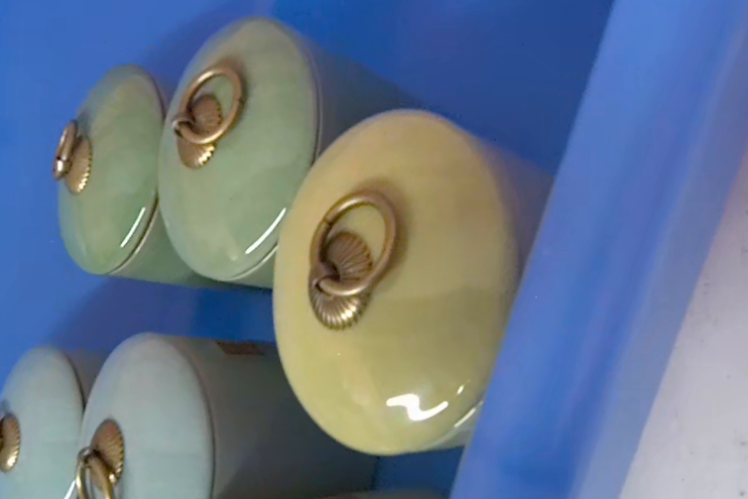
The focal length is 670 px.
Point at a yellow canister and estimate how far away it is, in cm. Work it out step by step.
Pixel: (408, 230)
Edges: (343, 442), (443, 118)
Size in pixels = √((443 − 343)² + (442 − 118)²) = 339 px
Physical size ≈ 7.4 cm
Depth = focal length × physical size / size in pixels = 670 × 7.4 / 339 = 14.6 cm
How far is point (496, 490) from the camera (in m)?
0.109
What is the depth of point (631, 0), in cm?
11.0
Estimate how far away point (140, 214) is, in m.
0.247
